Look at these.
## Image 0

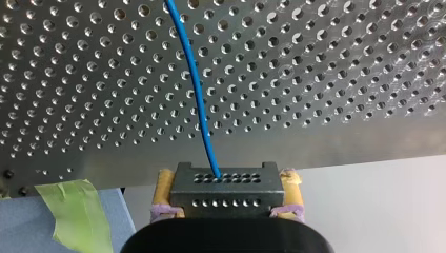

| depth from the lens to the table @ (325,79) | 11.4 inches |
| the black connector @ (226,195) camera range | 4.2 inches |
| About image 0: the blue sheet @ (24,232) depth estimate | 17.9 inches |
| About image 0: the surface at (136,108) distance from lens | 12.2 inches |
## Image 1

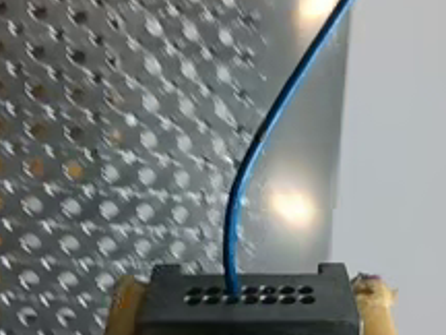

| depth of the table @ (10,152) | 13.3 inches |
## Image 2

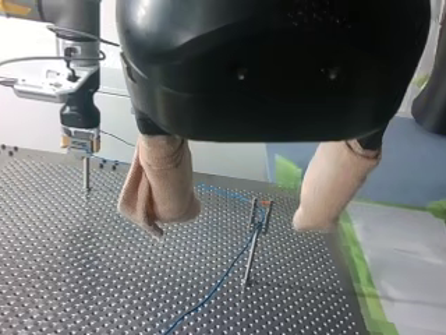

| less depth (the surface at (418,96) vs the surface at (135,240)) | the surface at (135,240) |
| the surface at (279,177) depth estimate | 44.5 inches |
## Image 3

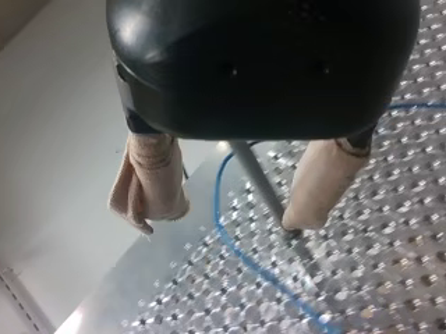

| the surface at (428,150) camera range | 12.8 inches |
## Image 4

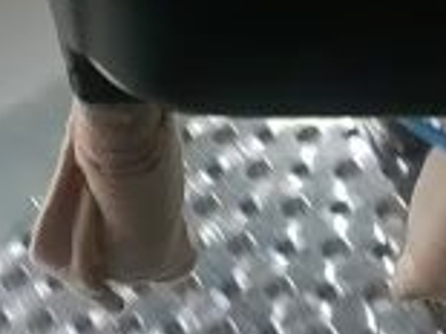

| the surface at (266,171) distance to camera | 10.6 inches |
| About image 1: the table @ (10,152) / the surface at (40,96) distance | 1.3 inches |
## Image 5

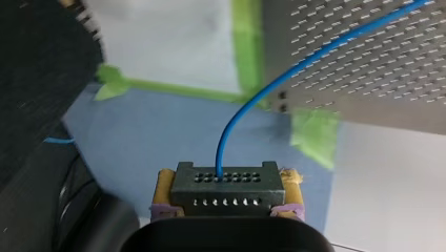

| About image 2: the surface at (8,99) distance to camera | 55.5 inches |
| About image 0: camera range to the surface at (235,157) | 13.9 inches |
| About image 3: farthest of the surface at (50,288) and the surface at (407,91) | the surface at (50,288) |
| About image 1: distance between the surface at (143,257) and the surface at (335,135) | 5.3 inches |
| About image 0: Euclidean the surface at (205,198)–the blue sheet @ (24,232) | 18.2 inches |
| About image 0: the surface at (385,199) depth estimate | 16.4 inches |
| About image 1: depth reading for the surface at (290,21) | 14.3 inches |
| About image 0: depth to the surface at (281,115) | 12.4 inches |
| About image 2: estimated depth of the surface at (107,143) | 57.1 inches |
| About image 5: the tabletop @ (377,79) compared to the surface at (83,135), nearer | the tabletop @ (377,79) |
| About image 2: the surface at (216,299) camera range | 26.9 inches |
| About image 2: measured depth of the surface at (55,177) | 37.0 inches |
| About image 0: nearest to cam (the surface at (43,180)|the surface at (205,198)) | the surface at (205,198) |
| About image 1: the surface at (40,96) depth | 13.4 inches |
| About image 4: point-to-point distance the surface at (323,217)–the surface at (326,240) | 0.3 inches |
